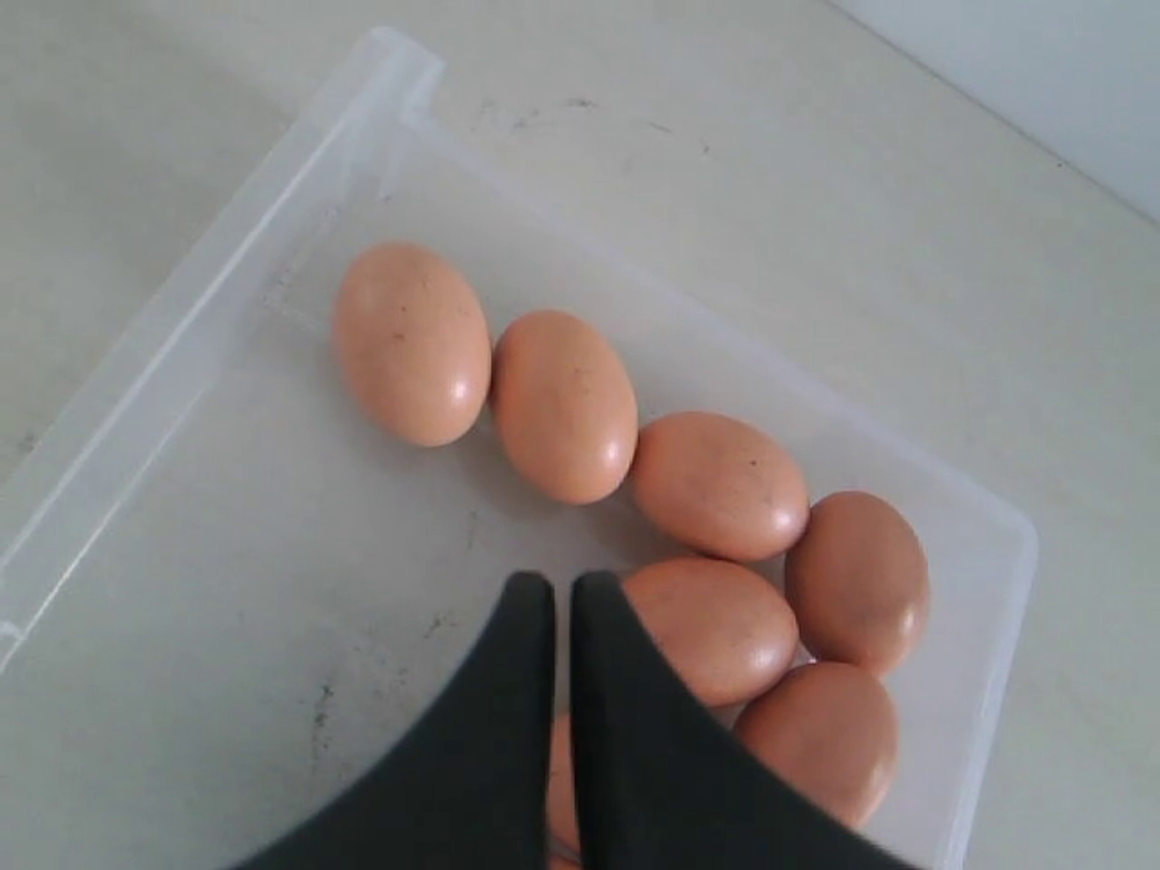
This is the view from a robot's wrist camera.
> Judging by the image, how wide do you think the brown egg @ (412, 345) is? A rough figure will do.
Looks like 43 millimetres.
